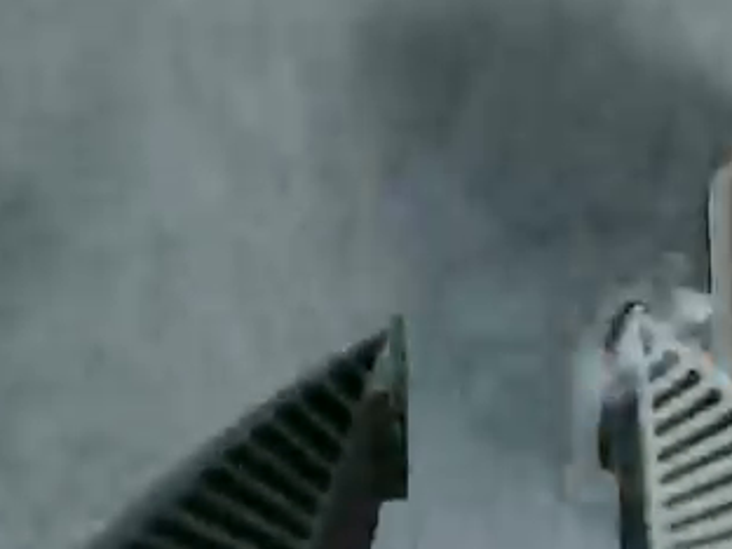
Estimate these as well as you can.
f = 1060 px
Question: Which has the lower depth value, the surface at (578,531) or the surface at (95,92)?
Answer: the surface at (578,531)

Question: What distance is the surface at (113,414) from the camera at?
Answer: approx. 14.2 in

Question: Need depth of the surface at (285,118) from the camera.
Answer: approx. 14.7 in

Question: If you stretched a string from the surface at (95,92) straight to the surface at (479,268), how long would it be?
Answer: approx. 6.1 in

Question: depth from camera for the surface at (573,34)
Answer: approx. 14.2 in

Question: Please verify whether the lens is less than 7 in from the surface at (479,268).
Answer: no

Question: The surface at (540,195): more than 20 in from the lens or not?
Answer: no

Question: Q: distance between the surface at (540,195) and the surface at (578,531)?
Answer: approx. 4.2 in

